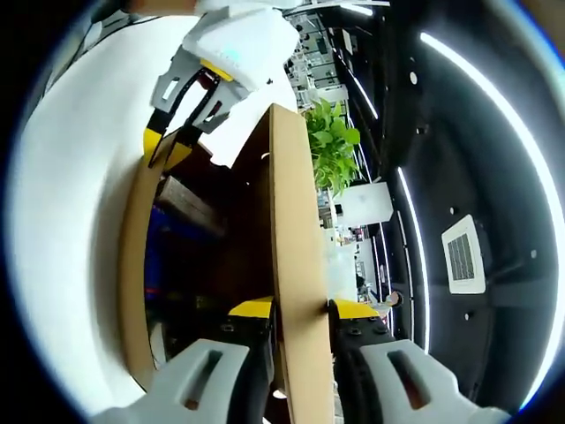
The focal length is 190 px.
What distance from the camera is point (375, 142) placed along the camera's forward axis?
5035 mm

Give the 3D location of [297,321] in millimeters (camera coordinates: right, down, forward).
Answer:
(1, 65, 100)

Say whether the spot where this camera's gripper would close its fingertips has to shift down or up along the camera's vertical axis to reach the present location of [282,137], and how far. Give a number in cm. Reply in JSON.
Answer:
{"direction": "up", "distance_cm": 12.5}

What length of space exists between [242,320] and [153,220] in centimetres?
14.7

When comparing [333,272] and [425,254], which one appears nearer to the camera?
[333,272]

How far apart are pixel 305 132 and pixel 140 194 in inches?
7.35

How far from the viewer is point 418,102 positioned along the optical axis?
2489 mm

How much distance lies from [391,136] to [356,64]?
301.1 cm

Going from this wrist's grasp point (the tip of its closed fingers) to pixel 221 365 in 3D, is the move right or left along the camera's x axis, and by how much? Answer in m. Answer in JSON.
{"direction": "left", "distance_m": 0.037}

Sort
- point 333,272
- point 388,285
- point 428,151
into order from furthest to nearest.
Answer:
point 388,285 > point 428,151 > point 333,272

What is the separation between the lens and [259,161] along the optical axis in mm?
240

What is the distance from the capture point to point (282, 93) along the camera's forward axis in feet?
3.49

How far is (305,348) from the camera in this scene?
9.5 centimetres

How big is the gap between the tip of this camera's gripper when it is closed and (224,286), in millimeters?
149

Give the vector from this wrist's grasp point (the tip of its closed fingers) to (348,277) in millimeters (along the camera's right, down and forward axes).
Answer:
(325, 342, 965)

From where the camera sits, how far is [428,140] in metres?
2.58

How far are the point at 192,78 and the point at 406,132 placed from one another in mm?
4440

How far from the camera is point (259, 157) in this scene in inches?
9.25

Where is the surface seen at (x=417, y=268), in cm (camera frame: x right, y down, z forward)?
(287.3, 125.6, 356.6)

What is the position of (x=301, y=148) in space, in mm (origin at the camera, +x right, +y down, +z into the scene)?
(6, -61, 166)

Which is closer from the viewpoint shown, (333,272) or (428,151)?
(333,272)

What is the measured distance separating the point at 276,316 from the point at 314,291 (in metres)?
0.03

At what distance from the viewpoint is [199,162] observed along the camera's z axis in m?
0.22

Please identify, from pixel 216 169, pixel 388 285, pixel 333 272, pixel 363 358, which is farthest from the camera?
pixel 388 285

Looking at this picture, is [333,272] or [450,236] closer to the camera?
[333,272]

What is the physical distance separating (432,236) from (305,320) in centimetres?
390.2

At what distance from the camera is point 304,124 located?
183mm
